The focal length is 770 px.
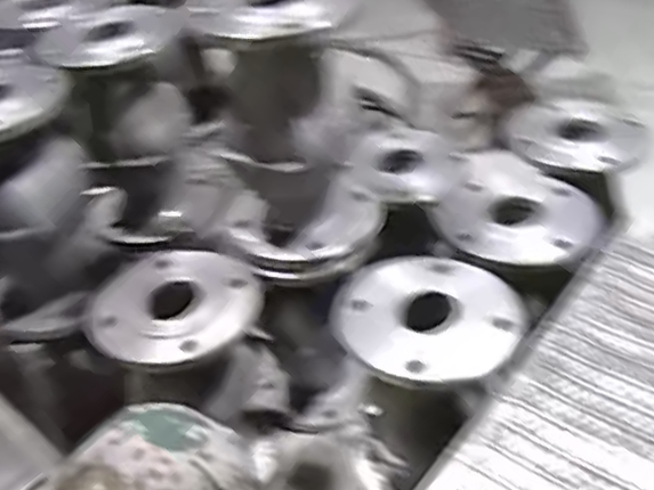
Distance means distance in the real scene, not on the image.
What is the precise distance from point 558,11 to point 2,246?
0.99 m

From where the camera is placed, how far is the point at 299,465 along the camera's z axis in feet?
3.38

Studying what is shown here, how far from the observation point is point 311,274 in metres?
0.87

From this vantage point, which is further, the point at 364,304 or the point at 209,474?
the point at 364,304

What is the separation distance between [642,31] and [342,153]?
1517 millimetres

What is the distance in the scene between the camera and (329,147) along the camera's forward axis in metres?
0.81

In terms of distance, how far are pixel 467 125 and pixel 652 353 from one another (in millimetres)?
760

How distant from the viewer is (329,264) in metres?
0.87

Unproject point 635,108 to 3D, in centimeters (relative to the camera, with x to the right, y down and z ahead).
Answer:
(81.1, -36.0, 205.7)

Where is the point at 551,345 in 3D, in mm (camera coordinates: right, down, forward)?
(238, 107, 823)

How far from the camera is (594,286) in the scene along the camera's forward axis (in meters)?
0.88

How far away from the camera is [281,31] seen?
678 mm

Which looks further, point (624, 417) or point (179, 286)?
point (179, 286)

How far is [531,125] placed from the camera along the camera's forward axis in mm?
1069

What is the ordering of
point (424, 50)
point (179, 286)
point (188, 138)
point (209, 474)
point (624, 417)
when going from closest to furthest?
point (209, 474) < point (624, 417) < point (179, 286) < point (188, 138) < point (424, 50)

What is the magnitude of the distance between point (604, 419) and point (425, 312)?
0.20 m

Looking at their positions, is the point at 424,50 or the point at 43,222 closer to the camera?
the point at 43,222

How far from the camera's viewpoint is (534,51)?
4.518 ft

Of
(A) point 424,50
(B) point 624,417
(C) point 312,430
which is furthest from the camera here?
(A) point 424,50

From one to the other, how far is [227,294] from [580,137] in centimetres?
51.4

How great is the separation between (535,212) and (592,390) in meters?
0.21

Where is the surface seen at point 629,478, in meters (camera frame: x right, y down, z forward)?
(0.275, 0.213, 0.711)

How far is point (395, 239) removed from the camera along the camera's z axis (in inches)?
38.40
